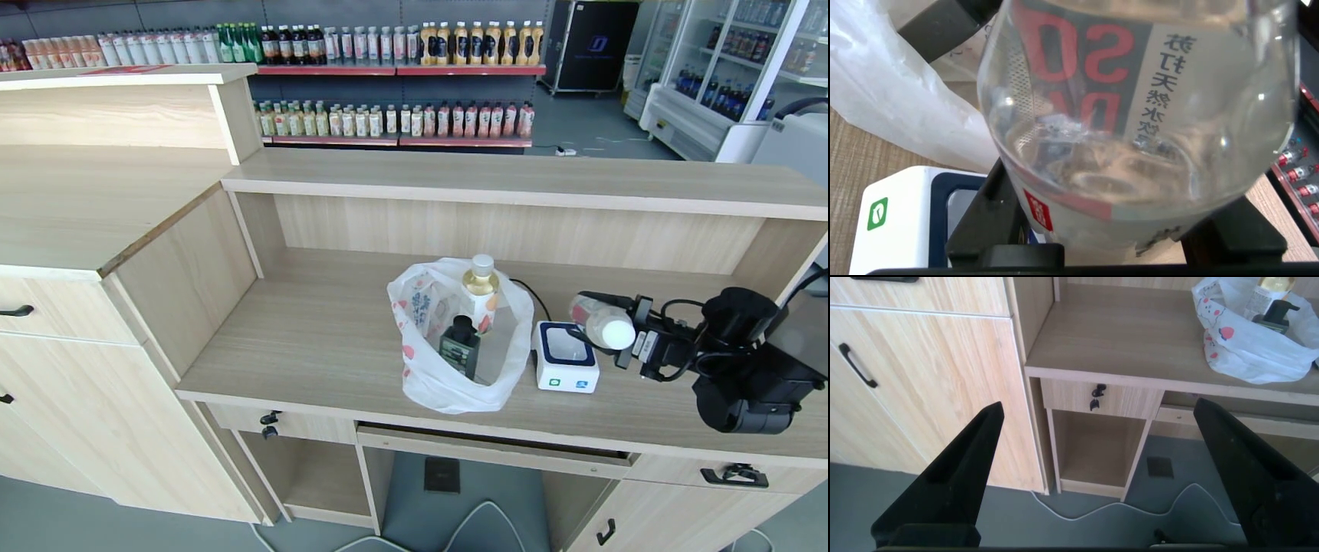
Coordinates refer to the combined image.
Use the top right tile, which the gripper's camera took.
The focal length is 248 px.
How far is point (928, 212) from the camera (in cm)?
14.3
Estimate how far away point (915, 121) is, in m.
0.172
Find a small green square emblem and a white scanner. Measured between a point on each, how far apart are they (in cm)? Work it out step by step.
Small green square emblem: at (877, 212), depth ≈ 15.0 cm
White scanner: at (906, 228), depth ≈ 13.6 cm
Offset across the image ≈ 2.8 cm
Depth offset = 15.0 - 13.6 = 1.4 cm
Total distance = √(offset across the image² + depth offset²) = √(2.8² + 1.4²) = 3.1 cm
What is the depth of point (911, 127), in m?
0.176
